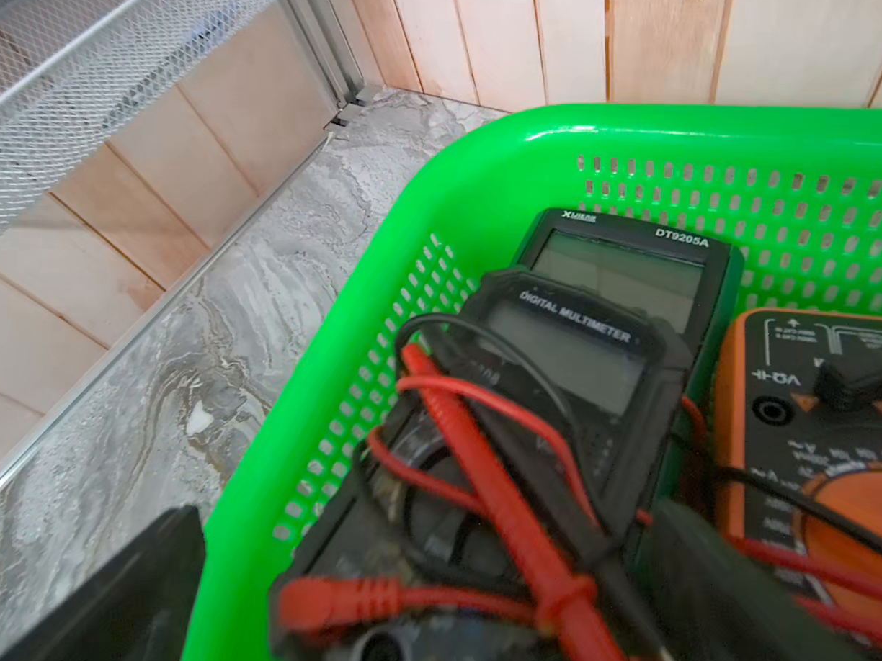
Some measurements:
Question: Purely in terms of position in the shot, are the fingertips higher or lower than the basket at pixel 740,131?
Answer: lower

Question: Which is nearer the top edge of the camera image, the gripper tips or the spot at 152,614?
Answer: the gripper tips

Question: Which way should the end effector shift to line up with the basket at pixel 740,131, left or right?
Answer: right

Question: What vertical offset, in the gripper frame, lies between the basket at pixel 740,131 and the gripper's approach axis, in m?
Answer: up by 0.05

